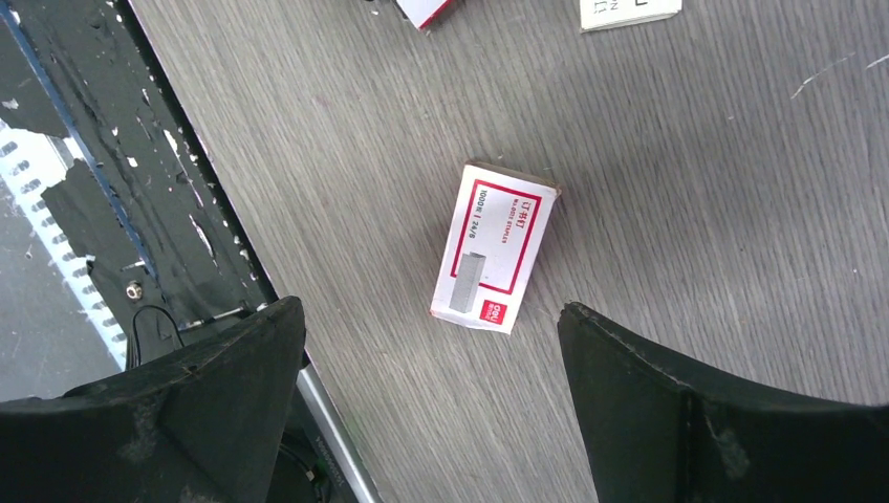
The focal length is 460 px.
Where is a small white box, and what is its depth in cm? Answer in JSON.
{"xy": [504, 198], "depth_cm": 17.4}
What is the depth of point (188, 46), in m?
0.205
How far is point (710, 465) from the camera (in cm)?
6.8
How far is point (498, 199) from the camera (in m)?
0.175
